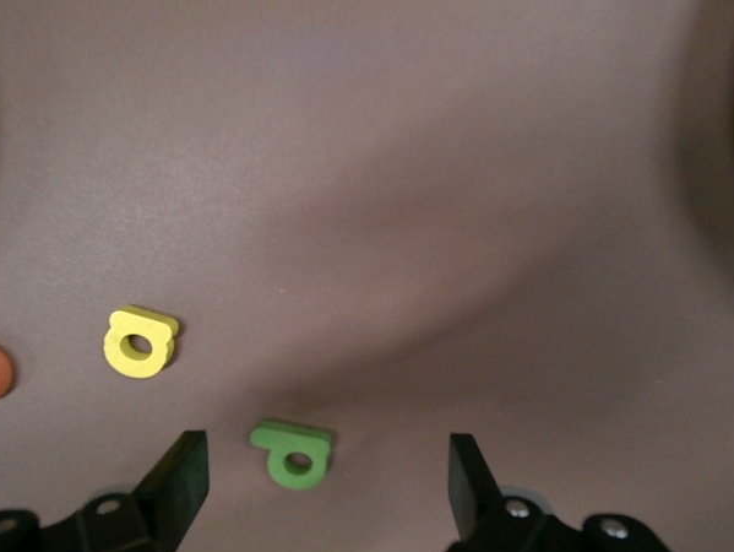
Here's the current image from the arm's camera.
### Looking at this photo, what's the depth of point (x=82, y=514)? A rough figure will do.
About 11cm

### What's the distance from my viewpoint to point (x=591, y=539)? A rough figure will do.
About 10cm

### Between point (x=625, y=438) and point (x=48, y=6), which is nearer the lens?
Point (x=48, y=6)

### So how far away from us is point (x=264, y=453) in this picture? A rough figure will do.
About 20cm

### How much distance separates the camera from point (x=259, y=425)? A rough figure will do.
About 19cm

### How far from the camera would you say point (x=476, y=86) is? A rough figure will do.
About 18cm

